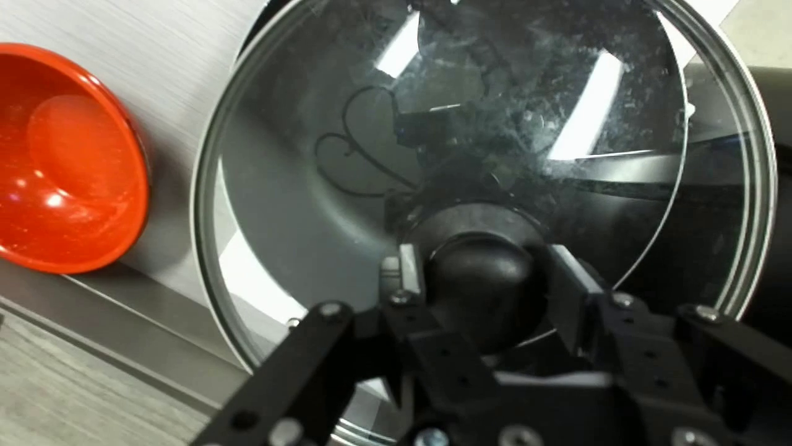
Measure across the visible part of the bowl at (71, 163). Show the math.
Real size ≈ 15.0 cm
Edges: (75, 64), (75, 273)
Apparent size = 273 - 64 = 209 px
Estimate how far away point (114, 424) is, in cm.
39.1
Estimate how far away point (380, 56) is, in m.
0.163
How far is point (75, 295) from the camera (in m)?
0.347
